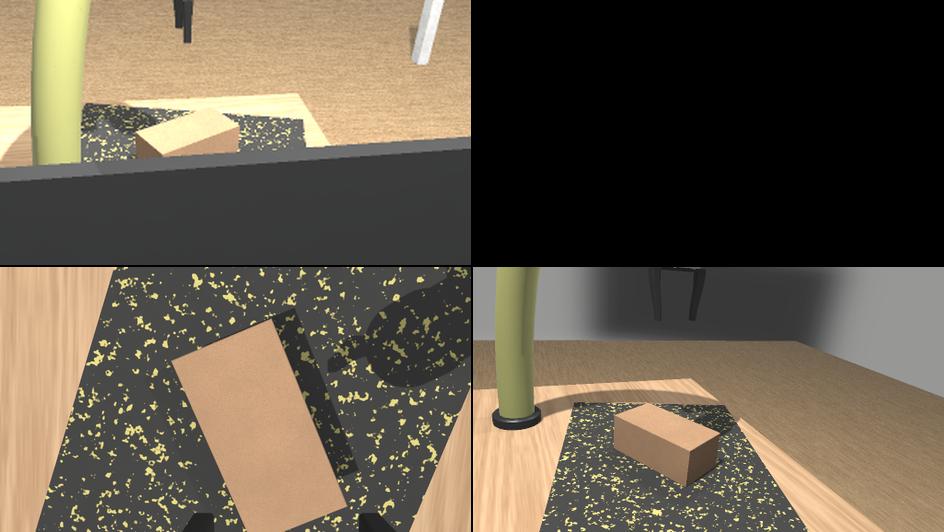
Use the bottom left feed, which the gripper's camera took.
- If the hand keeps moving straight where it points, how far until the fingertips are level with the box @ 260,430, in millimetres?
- Around 187 millimetres to go.
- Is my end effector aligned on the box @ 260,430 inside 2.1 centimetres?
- yes
